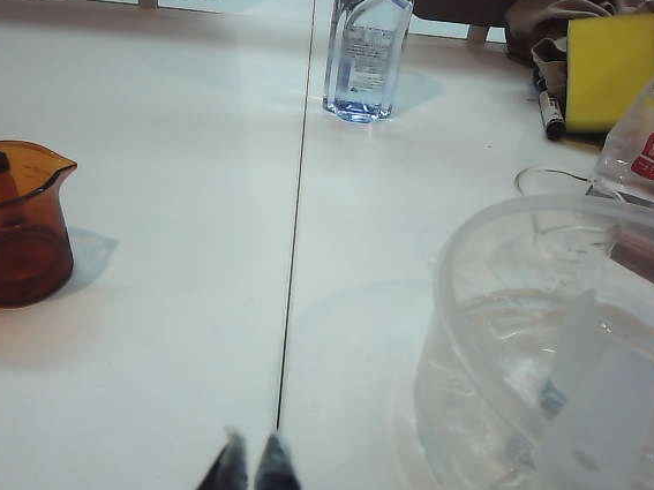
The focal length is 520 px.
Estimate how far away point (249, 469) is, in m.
0.204
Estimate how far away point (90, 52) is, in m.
0.516
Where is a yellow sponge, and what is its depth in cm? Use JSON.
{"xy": [613, 69], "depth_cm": 44.0}
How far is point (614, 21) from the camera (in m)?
0.447
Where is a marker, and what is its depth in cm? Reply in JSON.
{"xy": [550, 110], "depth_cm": 47.4}
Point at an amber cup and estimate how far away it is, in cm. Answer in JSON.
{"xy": [1, 225], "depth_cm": 22.7}
